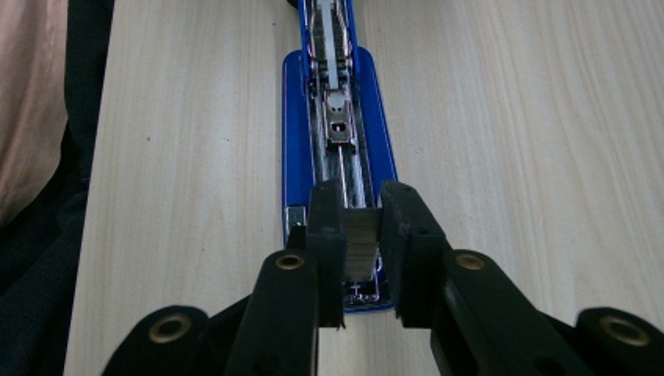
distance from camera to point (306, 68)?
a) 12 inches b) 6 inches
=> b
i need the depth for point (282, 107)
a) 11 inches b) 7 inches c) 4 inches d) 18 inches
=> b
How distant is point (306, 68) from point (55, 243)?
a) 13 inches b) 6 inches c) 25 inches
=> b
